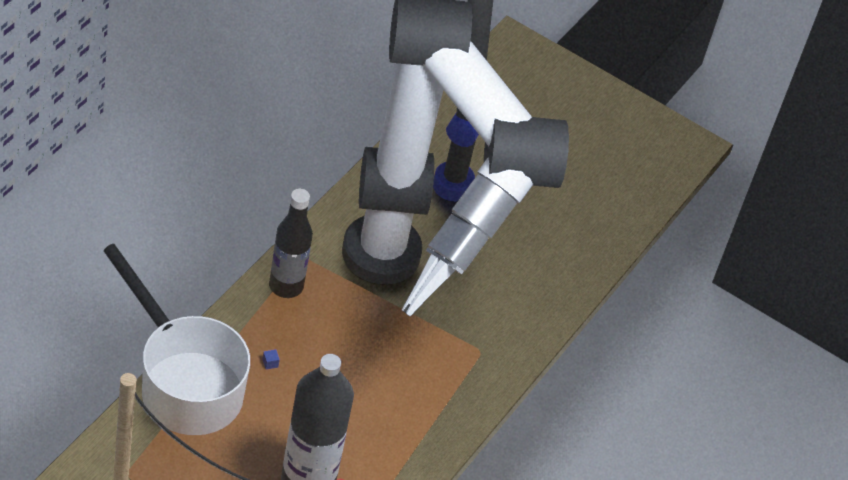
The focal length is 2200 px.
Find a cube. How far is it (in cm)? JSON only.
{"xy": [270, 359], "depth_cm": 361.3}
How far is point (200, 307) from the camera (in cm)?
481.1
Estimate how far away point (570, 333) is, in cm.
377.2
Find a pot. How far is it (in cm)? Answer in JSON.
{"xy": [188, 365], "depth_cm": 360.2}
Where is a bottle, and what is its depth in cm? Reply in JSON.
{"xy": [318, 423], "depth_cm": 330.9}
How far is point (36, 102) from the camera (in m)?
4.82
